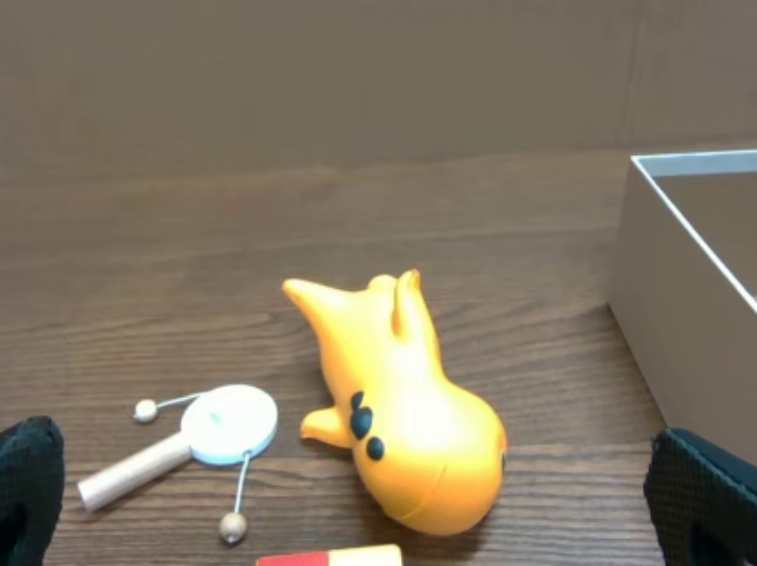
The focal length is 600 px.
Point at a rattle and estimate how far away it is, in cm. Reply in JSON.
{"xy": [231, 416], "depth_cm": 31.2}
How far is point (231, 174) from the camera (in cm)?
61.8
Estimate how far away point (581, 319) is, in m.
0.374
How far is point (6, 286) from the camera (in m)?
0.464
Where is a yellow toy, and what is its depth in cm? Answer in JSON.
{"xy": [418, 427], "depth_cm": 23.6}
